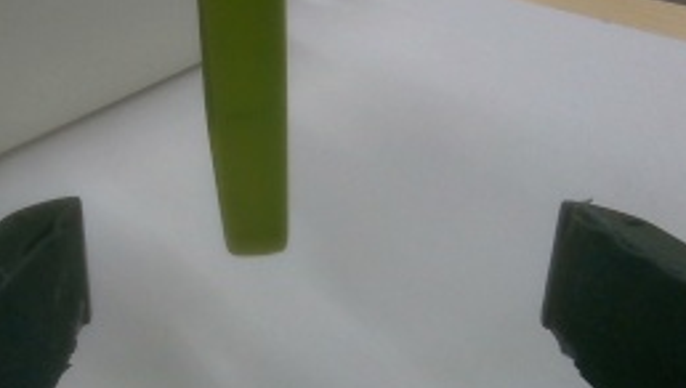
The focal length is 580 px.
am i right that the surface at (405, 293) is further from camera than the surface at (344, 163)
(yes/no)
No

Would you say the surface at (679, 221) lies more than 20 inches from where the camera is? (yes/no)
No

I need the actual distance from the surface at (522, 11) to the surface at (405, 293), not the on-screen one. Tell me briefly.
Straight line: 10.3 inches.

Estimate the camera's range to the surface at (192, 203). Tell me briefly.
About 10.8 inches from the camera.

depth of the surface at (25, 384)
Tell me briefly.
2.7 inches, roughly.

